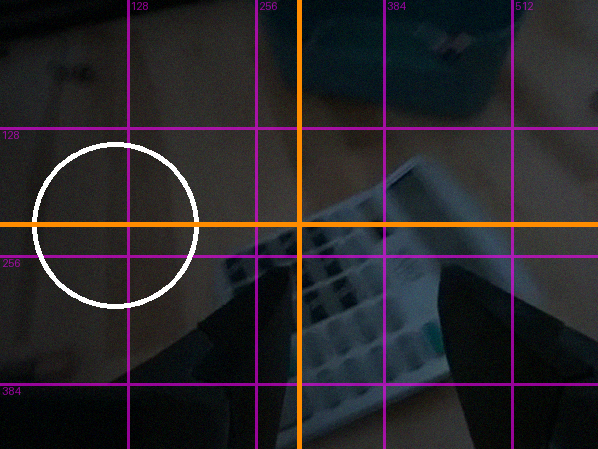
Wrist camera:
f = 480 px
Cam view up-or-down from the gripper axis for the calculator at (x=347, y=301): down
